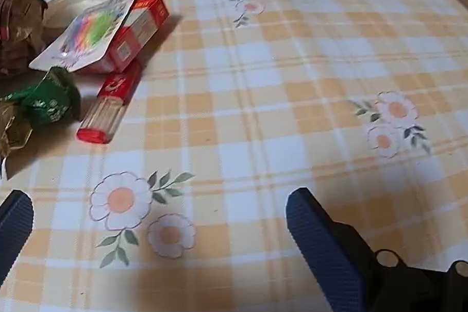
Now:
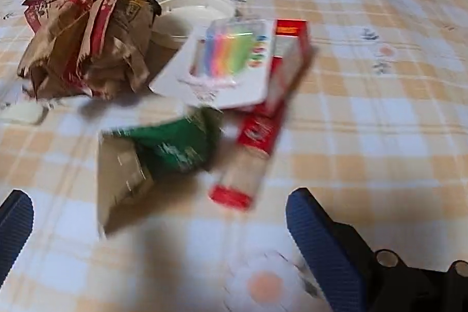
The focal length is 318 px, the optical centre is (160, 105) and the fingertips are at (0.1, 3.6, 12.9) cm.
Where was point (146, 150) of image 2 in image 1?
[28, 109]
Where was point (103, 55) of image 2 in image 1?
[10, 40]
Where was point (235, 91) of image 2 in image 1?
[89, 56]
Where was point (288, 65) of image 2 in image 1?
[139, 31]
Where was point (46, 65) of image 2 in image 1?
out of view
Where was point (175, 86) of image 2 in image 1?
[49, 62]
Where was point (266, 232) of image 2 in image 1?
[120, 158]
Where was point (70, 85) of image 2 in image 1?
out of view
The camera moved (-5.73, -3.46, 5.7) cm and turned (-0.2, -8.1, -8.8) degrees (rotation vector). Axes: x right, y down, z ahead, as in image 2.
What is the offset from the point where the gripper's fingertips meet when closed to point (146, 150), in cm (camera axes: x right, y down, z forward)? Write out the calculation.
Match in image 1: (28, 109)
Lens distortion: too large to triangulate
Depth by eye ≈ 16.1 cm
Right of the camera = (x − centre x) × depth / focal length = (146 − 160) × 16.1 / 318 = -0.7 cm
Down from the camera = (y − centre y) × depth / focal length = (150 − 105) × 16.1 / 318 = 2.3 cm
From the fingertips = (right, down, depth) − fingertips = (-0.7, 2.3, 16.1) − (0.1, 3.6, 12.9) = (-0.8, -1.3, 3.2) cm
Would the fingertips close on that exact spot? no
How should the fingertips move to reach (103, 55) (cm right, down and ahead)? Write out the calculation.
Match in image 1: (10, 40)
Lens distortion: too large to triangulate
Depth by eye ≈ 19.4 cm
Right of the camera = (x − centre x) × depth / focal length = (103 − 160) × 19.4 / 318 = -3.5 cm
Down from the camera = (y − centre y) × depth / focal length = (55 − 105) × 19.4 / 318 = -3.1 cm
From the fingertips = (right, down, depth) − fingertips = (-3.5, -3.1, 19.4) − (0.1, 3.6, 12.9) = (-3.6, -6.7, 6.5) cm
Would the fingertips close on that exact spot? no
